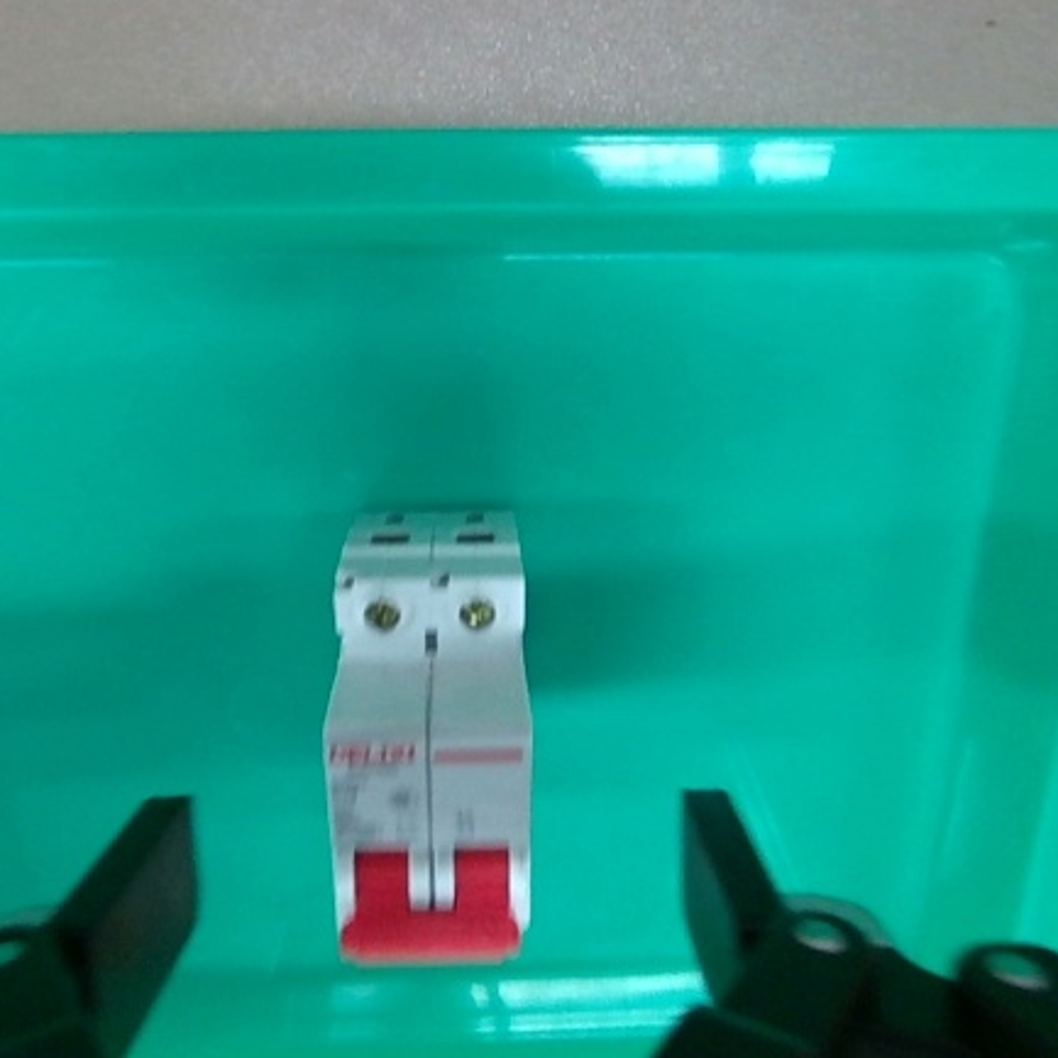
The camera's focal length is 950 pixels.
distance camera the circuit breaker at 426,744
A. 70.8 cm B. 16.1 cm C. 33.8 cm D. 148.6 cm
B
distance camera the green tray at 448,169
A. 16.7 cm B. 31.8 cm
A
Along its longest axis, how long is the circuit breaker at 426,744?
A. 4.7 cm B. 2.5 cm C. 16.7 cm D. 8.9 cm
D
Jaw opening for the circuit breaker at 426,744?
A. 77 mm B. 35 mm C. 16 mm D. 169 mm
B
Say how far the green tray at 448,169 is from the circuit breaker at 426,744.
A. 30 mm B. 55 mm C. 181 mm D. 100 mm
D
